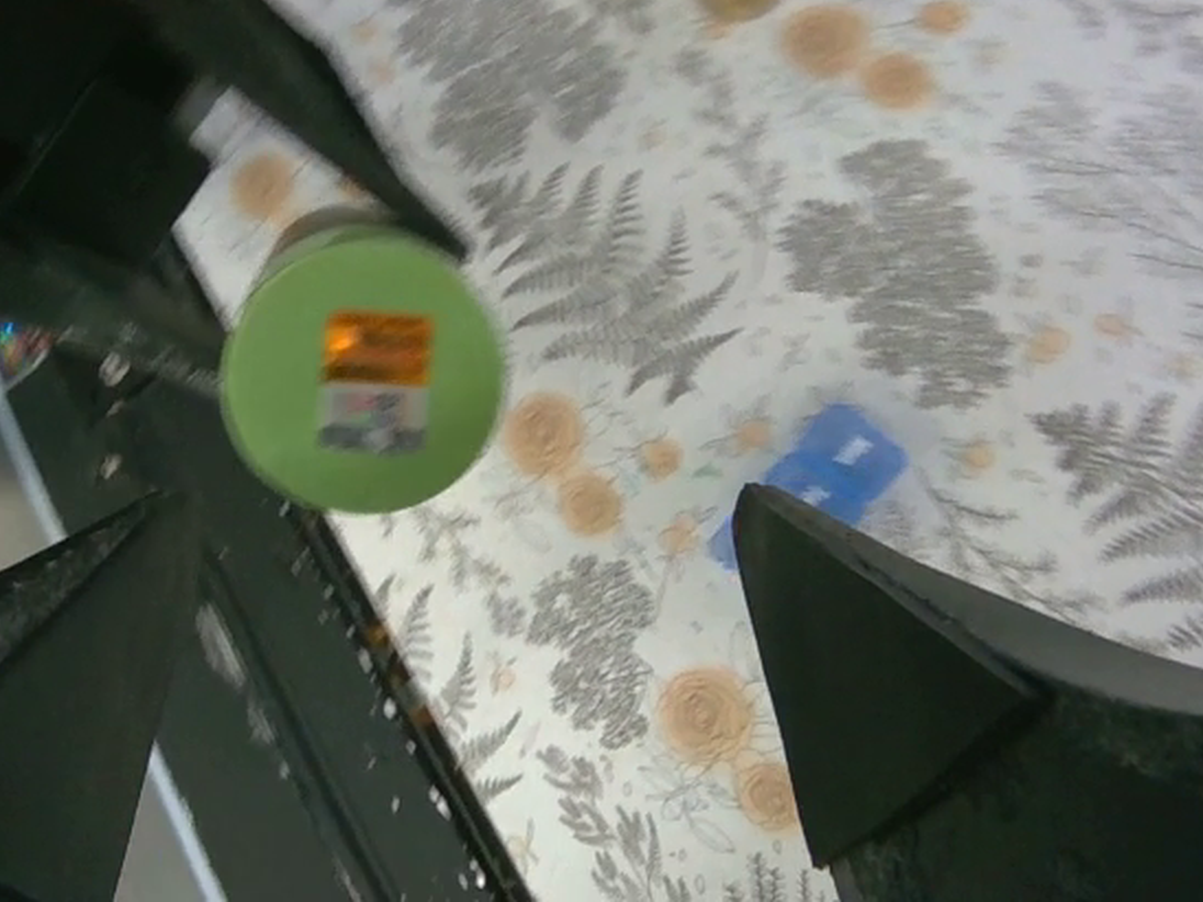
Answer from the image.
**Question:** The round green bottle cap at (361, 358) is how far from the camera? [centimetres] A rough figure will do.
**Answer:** 17 cm

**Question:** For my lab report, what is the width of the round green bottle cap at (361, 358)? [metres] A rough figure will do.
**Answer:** 0.05 m

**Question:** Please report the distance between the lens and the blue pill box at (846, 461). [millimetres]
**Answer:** 403 mm

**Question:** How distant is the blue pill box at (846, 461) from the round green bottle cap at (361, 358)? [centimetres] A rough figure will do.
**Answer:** 30 cm

